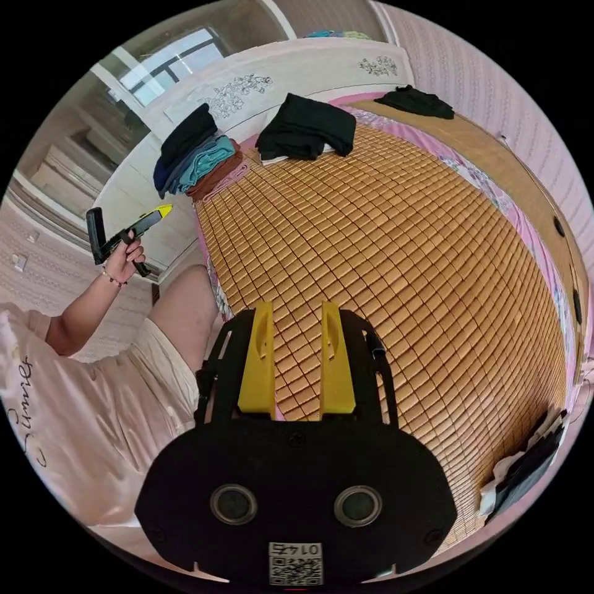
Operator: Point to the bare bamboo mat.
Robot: (396, 247)
